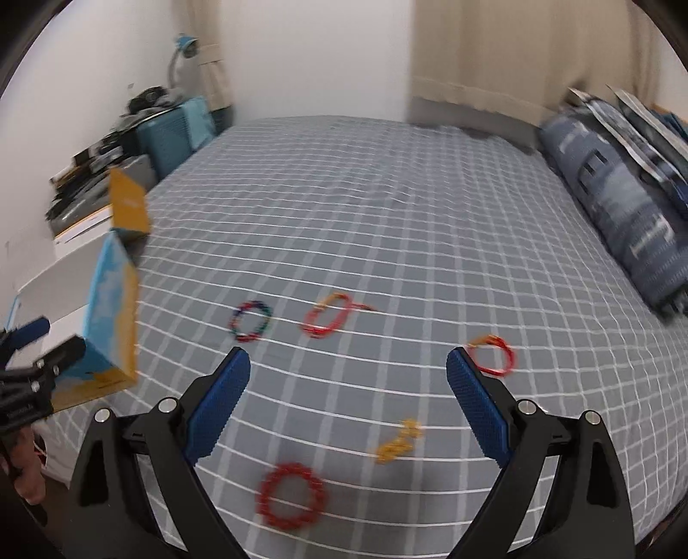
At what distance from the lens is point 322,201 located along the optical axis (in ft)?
1.956

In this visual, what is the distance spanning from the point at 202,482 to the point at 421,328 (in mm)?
333

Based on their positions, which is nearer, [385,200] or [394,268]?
[394,268]

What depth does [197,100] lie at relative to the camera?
826 millimetres

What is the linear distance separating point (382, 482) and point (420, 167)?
2.593 feet

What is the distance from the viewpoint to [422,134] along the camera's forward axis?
2.904 feet

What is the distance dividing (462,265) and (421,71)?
805 millimetres

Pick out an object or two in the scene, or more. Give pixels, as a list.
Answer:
- open white box (64, 275)
- thin red bangle (494, 354)
- red-orange cord bracelet (328, 320)
- red bead bracelet (291, 495)
- multicoloured bead bracelet (252, 320)

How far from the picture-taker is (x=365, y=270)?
42.6 cm

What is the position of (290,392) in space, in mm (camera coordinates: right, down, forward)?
(-69, 127, 276)

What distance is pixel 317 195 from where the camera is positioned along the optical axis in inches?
24.35

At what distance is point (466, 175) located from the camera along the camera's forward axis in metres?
0.723

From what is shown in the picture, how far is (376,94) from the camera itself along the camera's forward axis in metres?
0.905

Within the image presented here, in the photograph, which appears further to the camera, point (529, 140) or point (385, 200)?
point (529, 140)

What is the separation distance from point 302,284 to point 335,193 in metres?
0.319

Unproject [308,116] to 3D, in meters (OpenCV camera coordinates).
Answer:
(-0.192, -0.731, 1.010)

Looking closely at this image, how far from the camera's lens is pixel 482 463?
207 mm

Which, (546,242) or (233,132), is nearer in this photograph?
(546,242)
